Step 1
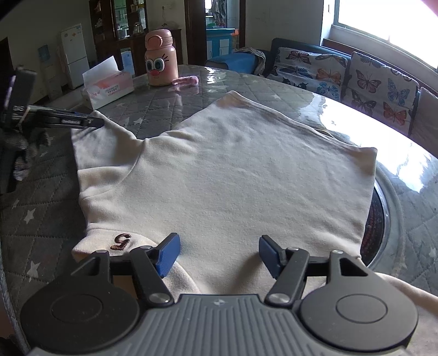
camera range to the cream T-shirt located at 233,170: 235 mm.
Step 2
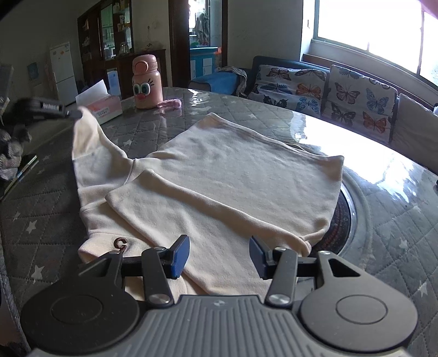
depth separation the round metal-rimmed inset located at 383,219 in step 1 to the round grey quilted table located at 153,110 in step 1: 176 mm.
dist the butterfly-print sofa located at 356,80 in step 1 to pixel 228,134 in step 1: 1543 mm.
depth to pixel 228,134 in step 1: 286 mm.
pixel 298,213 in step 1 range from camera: 192 mm.
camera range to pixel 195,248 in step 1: 165 mm.
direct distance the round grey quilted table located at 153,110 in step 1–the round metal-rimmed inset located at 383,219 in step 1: 415 mm.
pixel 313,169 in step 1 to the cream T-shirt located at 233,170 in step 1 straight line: 103 mm.
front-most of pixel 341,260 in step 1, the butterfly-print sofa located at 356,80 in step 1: Pixel 341,260 in step 1.
